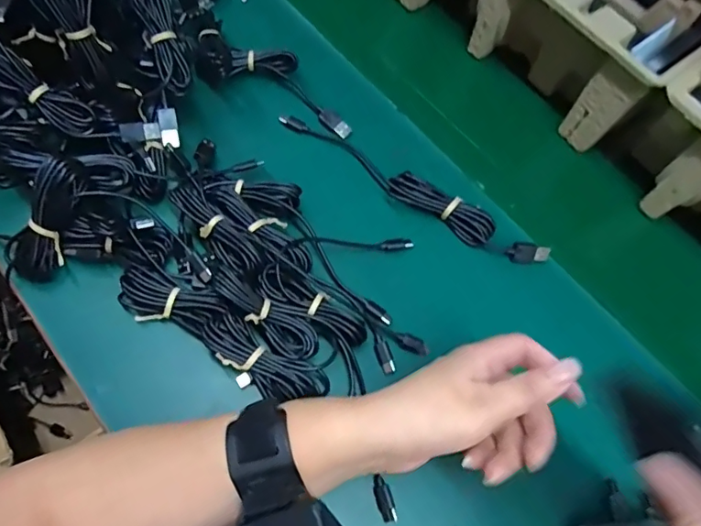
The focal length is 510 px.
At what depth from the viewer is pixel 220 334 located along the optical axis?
34.6 centimetres

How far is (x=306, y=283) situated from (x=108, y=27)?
0.28 m

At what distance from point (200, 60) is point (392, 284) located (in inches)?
10.30

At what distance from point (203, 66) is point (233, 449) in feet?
1.10

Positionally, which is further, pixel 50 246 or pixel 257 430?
pixel 50 246

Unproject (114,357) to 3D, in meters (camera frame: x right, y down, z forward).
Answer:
(-0.193, 0.077, 0.409)

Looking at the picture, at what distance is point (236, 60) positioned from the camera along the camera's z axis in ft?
1.48

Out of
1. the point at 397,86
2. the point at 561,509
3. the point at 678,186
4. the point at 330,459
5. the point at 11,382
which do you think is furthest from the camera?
the point at 11,382

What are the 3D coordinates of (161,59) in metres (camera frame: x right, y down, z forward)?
(-0.150, -0.161, 0.398)

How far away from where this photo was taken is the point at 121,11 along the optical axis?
419mm

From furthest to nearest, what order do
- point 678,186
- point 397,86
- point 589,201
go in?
1. point 397,86
2. point 589,201
3. point 678,186

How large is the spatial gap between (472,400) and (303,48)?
0.42 m

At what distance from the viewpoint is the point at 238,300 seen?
0.35 metres

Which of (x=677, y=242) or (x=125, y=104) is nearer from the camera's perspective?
(x=125, y=104)

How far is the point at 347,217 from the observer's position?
461 mm

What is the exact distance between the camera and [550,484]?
0.36m

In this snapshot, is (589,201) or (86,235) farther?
(589,201)

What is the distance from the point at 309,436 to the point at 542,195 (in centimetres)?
41.3

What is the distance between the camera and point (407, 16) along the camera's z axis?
0.57m

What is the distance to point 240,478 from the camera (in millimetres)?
272

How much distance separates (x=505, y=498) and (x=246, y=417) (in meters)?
0.19

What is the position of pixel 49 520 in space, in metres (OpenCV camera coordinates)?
(-0.151, 0.129, 0.249)

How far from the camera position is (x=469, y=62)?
563 mm
